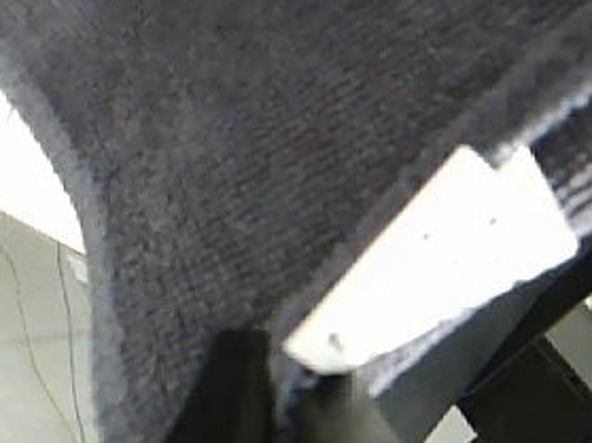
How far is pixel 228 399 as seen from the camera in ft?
0.33

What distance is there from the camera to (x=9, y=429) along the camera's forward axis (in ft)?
2.84

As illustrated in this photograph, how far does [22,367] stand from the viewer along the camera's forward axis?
0.95 meters

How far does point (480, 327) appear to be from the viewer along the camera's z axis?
14.03 inches

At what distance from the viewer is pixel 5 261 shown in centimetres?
107.5

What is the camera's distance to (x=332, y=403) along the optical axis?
100 millimetres
